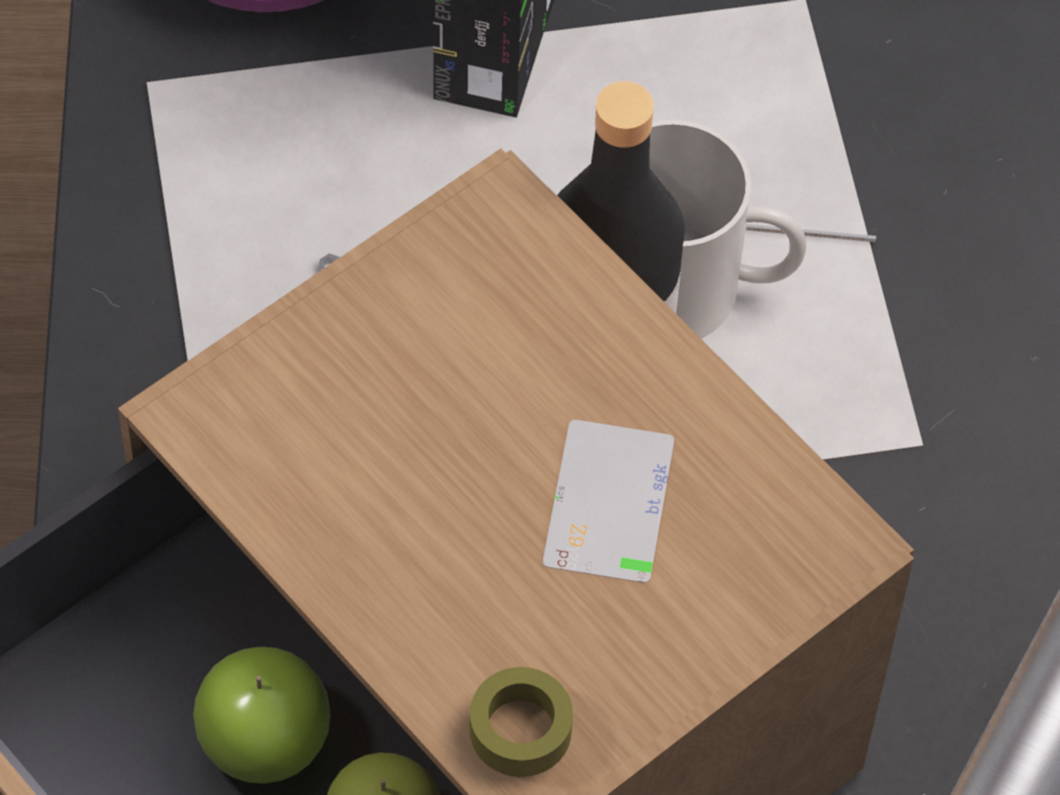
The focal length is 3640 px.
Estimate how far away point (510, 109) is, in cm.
223.8
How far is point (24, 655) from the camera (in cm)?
190.3
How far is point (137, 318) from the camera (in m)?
2.17
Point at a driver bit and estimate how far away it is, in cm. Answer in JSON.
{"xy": [814, 233], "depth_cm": 220.2}
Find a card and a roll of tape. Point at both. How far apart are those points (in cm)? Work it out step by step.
Card: at (609, 501), depth ≈ 182.4 cm
Roll of tape: at (525, 690), depth ≈ 175.7 cm
Gap in the image plane ≈ 9.9 cm
Depth gap = 182.4 - 175.7 = 6.7 cm
Distance = sqrt(gap in the image plane^2 + depth gap^2) = sqrt(9.9^2 + 6.7^2) = 12.0 cm
